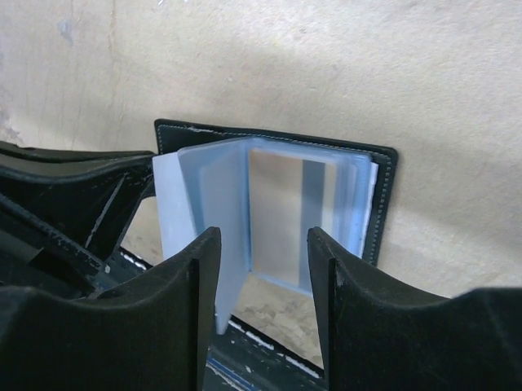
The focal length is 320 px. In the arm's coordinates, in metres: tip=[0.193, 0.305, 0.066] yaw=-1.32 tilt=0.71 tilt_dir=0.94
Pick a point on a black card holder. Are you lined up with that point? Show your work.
Black card holder: at (174, 134)
Going straight down, the gripper lands at: (300, 203)
Offset right in the picture ≈ -0.098 m
Offset up in the picture ≈ 0.030 m
Picture right, in the arm's axes = (cos(yaw), sin(yaw)) = (cos(-1.32), sin(-1.32)) = (0.248, -0.969)
Picture up, in the arm's axes = (-sin(yaw), cos(yaw)) = (0.969, 0.248)
Move = offset right × picture right + offset up × picture up = -0.098 × (0.248, -0.969) + 0.030 × (0.969, 0.248) = (0.005, 0.102) m
Goal = tip + move = (0.193, 0.305) + (0.005, 0.102) = (0.198, 0.407) m
Length of the move = √(0.005² + 0.102²) = 0.102 m
Lined up (within 0.02 m)? 0.102 ≥ 0.02, so no
